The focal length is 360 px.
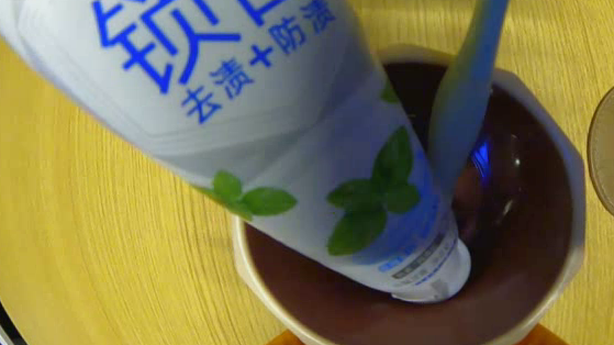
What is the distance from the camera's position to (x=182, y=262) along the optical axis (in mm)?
236

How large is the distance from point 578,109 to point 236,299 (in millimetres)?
263

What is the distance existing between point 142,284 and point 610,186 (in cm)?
34.8

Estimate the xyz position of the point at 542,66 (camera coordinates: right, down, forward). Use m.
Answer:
(0.136, -0.072, 0.165)

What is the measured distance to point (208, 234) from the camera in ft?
0.75

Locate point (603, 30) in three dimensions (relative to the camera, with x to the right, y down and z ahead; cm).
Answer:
(18.6, -10.6, 14.9)

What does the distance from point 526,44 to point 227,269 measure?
0.825ft

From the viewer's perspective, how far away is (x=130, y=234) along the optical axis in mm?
248

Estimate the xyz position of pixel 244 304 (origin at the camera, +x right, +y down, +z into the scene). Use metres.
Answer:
(-0.049, 0.101, 0.225)

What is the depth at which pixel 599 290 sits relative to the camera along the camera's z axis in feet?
0.52

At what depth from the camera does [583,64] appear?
0.512 feet

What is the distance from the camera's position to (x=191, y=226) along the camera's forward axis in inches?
9.14

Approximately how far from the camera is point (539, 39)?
16.4cm

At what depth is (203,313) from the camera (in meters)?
0.23

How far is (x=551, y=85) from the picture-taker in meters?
0.16

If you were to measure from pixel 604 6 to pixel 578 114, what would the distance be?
0.10 m
